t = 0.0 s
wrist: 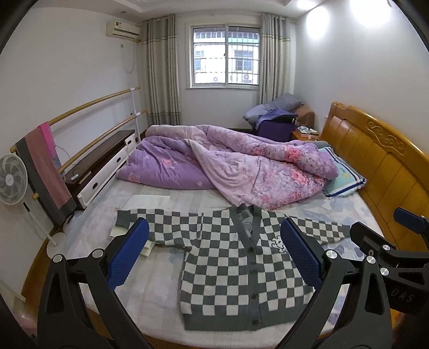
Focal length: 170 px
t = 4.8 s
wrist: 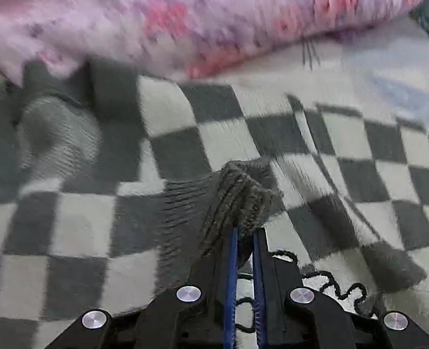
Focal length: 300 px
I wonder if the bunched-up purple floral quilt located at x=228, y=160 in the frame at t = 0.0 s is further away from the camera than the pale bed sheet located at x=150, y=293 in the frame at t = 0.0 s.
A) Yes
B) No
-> A)
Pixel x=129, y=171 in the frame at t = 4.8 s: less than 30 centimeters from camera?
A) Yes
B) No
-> A)
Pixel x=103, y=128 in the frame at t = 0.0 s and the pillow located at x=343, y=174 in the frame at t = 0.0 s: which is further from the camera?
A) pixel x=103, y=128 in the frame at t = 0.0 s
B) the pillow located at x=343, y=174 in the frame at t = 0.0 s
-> A)
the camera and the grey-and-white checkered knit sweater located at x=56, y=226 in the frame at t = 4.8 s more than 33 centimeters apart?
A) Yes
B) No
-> B)
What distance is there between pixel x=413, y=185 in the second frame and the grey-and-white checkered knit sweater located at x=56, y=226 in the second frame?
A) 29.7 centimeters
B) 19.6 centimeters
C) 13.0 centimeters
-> A)
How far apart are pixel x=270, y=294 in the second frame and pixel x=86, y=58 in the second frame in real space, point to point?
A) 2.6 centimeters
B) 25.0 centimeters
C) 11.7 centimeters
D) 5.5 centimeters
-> B)
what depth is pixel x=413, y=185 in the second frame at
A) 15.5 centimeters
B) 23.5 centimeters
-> B)
